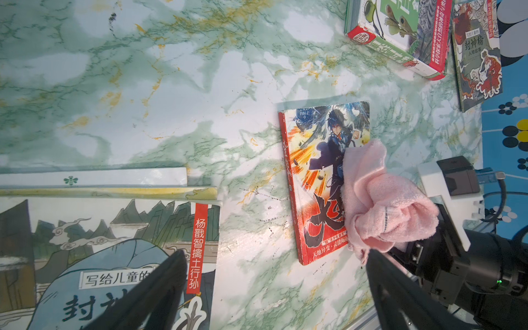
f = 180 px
- does the book at pixel 323,129 fall within 0.1 m of gripper tips
Answer yes or no.
- No.
- Is the cover at pixel 81,249 inside 0.4 m of the manipulator's finger tips? Answer yes or no.
- Yes.
- How far apart sideways are the gripper tips and the pink cloth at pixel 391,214, and in what direction? Tell me briefly.
- It's 0.133 m right.
